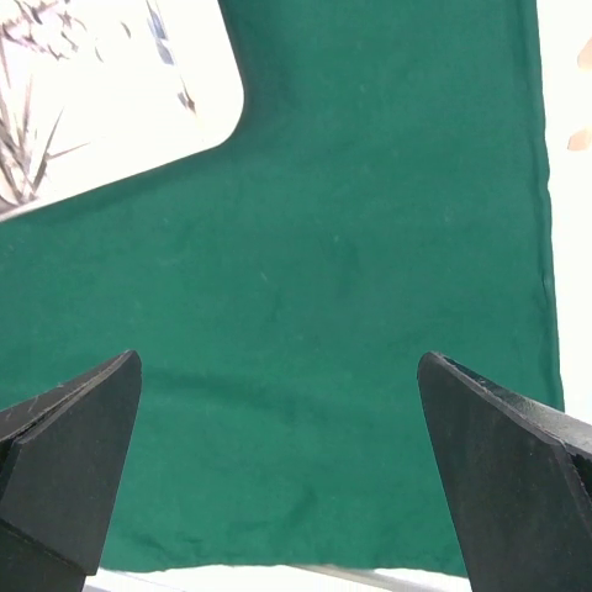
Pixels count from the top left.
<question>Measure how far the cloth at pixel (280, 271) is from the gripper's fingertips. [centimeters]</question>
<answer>About 19.8 centimeters.</answer>
